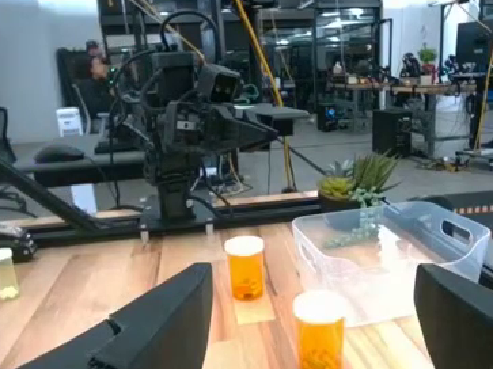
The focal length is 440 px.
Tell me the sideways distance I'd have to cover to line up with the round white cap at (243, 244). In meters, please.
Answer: Roughly 0.05 meters left.
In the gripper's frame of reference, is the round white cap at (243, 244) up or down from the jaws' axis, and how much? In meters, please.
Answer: The gripper should go 0.17 meters down.
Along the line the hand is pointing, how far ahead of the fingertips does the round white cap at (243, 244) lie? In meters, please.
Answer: Looks like 0.37 meters.
